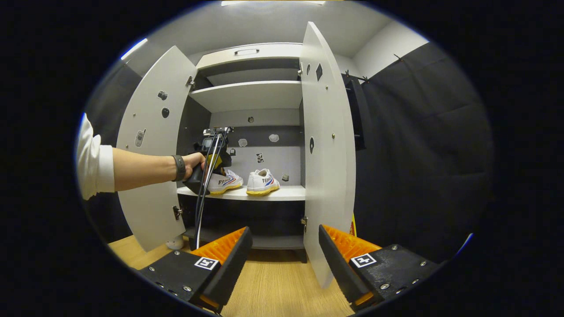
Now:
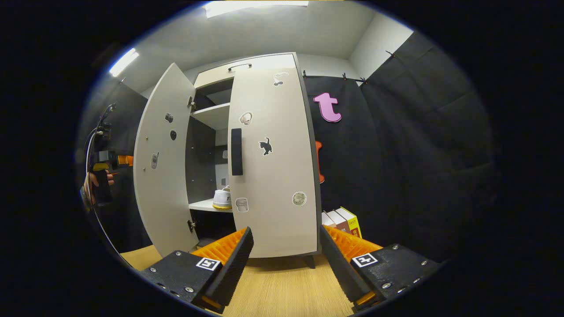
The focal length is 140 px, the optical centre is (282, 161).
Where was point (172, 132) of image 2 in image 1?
[165, 109]
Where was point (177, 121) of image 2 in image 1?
[171, 99]
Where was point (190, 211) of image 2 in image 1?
[178, 196]
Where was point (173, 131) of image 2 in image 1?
[166, 109]
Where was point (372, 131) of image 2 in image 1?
[369, 129]
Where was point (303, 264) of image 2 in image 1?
[296, 258]
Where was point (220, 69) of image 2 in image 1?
[226, 52]
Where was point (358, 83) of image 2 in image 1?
[360, 82]
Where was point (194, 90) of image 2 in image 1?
[195, 70]
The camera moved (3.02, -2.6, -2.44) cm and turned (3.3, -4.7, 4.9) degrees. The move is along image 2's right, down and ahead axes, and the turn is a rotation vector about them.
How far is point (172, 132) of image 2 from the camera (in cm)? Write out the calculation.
Match in image 1: (165, 109)
Lens distortion: too large to triangulate
Depth ≈ 40.0 cm
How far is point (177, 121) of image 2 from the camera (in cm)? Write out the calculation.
Match in image 1: (171, 99)
Lens distortion: too large to triangulate
Depth ≈ 42.1 cm
